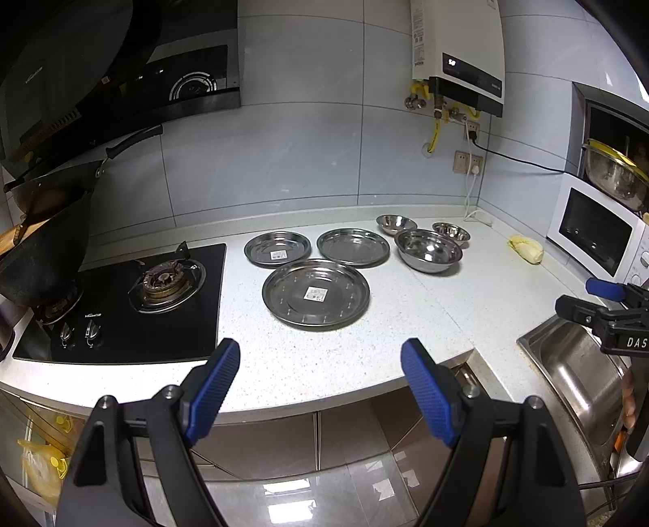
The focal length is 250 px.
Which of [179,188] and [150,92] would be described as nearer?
[150,92]

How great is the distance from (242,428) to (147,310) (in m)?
0.300

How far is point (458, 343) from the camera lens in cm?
38.2

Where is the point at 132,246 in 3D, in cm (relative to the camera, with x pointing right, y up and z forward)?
(-60.1, 8.3, 62.4)

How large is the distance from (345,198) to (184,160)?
0.502 metres

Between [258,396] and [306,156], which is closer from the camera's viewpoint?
[258,396]

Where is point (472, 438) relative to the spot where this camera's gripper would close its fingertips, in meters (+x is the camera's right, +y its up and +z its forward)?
(0.044, -0.013, -0.081)

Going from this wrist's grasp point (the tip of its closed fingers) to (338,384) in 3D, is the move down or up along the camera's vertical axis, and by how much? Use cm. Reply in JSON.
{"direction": "down", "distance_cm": 12.4}

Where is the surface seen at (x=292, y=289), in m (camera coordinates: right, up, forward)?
(-0.059, -0.033, 0.506)

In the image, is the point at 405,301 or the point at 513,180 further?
the point at 513,180

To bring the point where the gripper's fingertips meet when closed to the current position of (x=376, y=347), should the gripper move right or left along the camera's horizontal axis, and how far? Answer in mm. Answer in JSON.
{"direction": "right", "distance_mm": 88}

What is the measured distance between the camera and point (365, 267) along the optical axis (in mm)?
577

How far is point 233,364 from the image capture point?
10.4cm

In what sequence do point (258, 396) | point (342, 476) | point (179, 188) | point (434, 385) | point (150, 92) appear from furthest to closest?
1. point (342, 476)
2. point (179, 188)
3. point (150, 92)
4. point (258, 396)
5. point (434, 385)

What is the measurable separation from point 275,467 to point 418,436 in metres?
0.488

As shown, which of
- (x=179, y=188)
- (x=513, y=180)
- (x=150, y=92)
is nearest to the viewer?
(x=150, y=92)

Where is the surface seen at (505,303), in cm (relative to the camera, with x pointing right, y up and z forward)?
(42.9, -7.0, 46.6)

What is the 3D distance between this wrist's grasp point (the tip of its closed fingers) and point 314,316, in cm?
31.1

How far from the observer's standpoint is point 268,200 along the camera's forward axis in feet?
2.312

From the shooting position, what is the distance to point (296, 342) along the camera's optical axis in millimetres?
393

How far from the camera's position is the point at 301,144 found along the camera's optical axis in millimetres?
634

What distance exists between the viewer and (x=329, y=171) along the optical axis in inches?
27.64

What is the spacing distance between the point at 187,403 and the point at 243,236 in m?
0.684

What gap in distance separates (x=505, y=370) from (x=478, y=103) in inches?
28.91

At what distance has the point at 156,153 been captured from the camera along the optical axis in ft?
1.720

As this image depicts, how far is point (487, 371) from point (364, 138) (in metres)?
0.678

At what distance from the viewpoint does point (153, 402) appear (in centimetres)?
6.1
